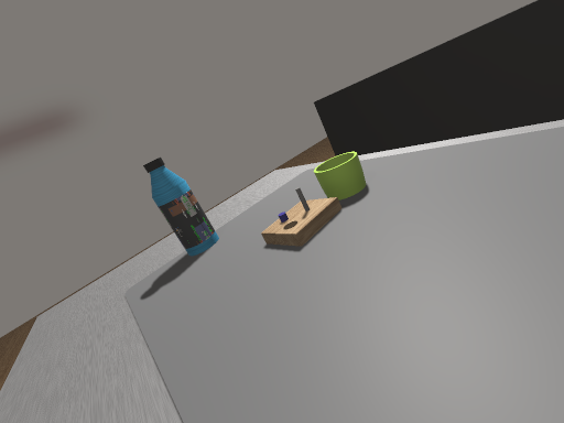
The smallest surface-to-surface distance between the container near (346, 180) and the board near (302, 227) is 2.3 cm.
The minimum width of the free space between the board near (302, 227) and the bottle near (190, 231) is 13.7 cm.
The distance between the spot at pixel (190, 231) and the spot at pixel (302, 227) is 21.8 cm.
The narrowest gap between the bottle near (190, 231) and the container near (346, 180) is 20.0 cm.
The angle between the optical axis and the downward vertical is 73 deg.
